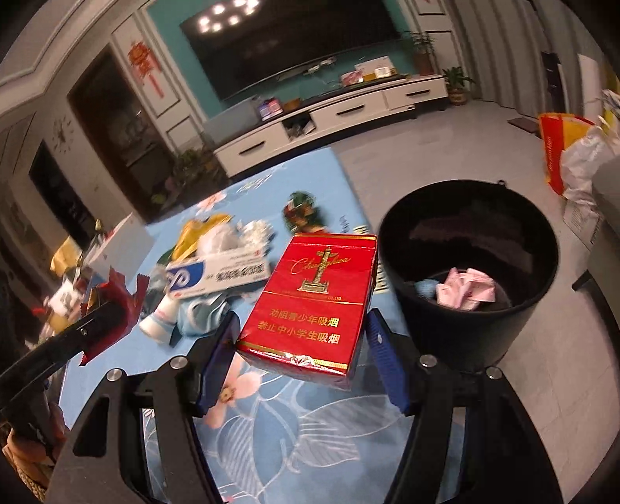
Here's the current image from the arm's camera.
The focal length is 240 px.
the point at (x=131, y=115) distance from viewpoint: 2.7 m
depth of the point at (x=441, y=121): 1.5 m
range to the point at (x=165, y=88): 1.5 m
